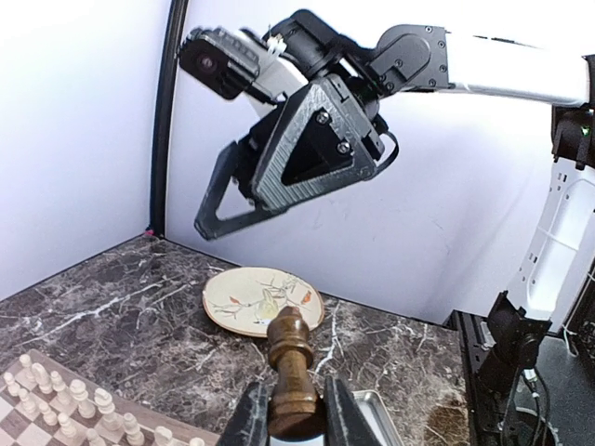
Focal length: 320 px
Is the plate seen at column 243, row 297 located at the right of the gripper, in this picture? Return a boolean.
false
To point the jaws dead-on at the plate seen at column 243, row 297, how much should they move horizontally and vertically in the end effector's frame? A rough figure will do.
left by 0.08 m; down by 0.24 m
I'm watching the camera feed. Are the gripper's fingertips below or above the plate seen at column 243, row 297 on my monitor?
below
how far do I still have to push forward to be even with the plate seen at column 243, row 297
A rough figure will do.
0.36 m
